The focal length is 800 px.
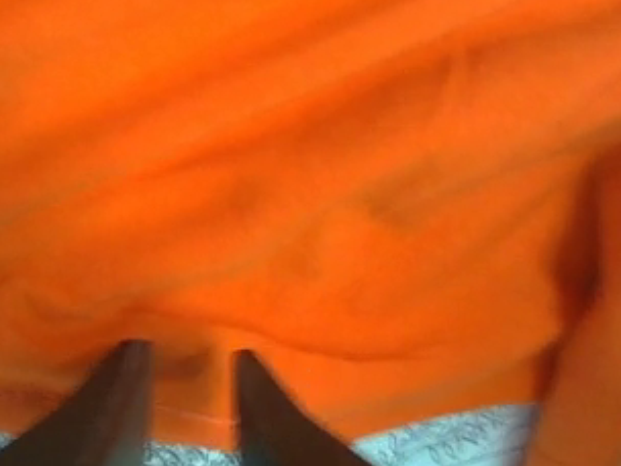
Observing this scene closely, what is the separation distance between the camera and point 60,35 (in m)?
0.118

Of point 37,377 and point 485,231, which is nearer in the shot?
point 37,377

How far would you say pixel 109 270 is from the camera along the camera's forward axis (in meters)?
0.139

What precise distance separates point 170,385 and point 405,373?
0.197 feet

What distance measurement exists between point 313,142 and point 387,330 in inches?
2.22

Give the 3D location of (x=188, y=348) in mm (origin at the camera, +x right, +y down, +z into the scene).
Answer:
(-24, 23, 157)

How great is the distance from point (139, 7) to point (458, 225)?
0.301ft

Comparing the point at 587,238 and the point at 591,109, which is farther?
the point at 587,238

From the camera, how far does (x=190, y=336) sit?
0.514ft

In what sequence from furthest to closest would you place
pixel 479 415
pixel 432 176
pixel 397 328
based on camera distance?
pixel 479 415 → pixel 397 328 → pixel 432 176

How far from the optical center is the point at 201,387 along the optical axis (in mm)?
163

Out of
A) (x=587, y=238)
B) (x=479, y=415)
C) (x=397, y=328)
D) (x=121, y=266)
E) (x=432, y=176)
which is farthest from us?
(x=479, y=415)

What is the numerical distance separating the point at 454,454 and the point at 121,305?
136 millimetres

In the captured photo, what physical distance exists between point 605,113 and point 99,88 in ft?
0.340

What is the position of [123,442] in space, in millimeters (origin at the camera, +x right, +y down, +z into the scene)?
(-23, 26, 98)

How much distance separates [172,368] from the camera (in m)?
0.157

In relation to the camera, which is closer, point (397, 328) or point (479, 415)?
point (397, 328)

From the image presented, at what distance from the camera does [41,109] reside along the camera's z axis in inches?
4.72

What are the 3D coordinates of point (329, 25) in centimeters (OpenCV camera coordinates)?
(0.3, -3.6, 14.2)

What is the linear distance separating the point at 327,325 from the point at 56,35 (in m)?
0.088

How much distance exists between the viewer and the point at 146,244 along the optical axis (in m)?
0.140

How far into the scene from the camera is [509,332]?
20.7cm

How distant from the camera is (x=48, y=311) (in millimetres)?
136
